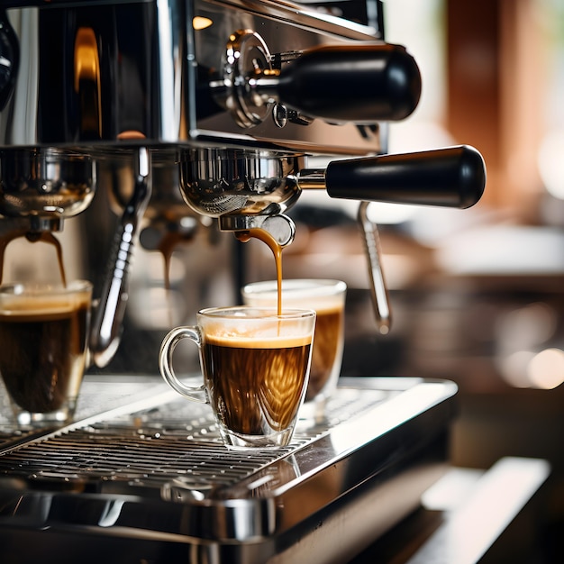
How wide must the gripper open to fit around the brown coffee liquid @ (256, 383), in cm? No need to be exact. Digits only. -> 6
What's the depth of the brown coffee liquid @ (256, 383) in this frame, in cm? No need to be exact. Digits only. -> 88
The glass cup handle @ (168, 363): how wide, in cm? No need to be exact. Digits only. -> 3
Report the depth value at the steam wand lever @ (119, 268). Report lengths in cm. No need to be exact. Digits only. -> 82
